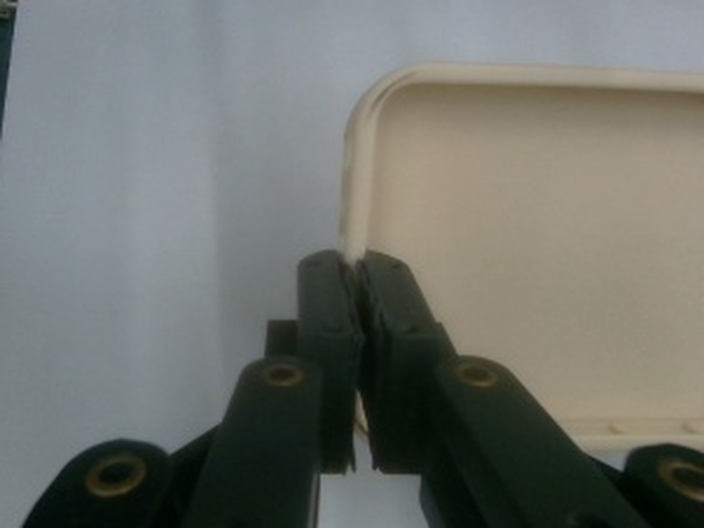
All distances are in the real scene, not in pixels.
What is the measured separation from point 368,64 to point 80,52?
0.113 meters

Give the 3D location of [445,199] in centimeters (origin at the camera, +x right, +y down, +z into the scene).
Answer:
(2.4, -1.7, 13.8)

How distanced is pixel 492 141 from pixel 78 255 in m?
0.135

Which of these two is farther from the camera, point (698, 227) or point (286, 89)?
point (286, 89)

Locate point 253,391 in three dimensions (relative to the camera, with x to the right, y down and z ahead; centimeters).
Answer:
(-1.3, 1.7, 6.6)

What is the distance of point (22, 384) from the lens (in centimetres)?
15.0

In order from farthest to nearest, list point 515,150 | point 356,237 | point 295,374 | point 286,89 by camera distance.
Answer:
point 286,89
point 515,150
point 356,237
point 295,374

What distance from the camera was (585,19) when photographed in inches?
9.48

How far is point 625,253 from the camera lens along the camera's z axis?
15.0 centimetres

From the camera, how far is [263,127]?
19.1 centimetres

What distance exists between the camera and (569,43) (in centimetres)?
23.4

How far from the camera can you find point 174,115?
0.604 ft

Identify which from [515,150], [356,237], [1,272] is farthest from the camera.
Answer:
[1,272]

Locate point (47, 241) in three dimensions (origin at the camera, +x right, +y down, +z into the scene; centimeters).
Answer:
(-10.3, -0.8, 16.3)

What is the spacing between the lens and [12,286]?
15.7 centimetres

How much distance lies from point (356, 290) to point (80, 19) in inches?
6.76

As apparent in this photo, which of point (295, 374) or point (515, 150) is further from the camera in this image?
point (515, 150)

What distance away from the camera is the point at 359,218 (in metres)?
0.117

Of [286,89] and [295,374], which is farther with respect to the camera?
[286,89]

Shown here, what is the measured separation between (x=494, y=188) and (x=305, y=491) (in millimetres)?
107

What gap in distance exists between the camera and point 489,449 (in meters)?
0.058

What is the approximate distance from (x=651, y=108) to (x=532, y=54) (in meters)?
0.101

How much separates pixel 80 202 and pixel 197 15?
0.091 meters
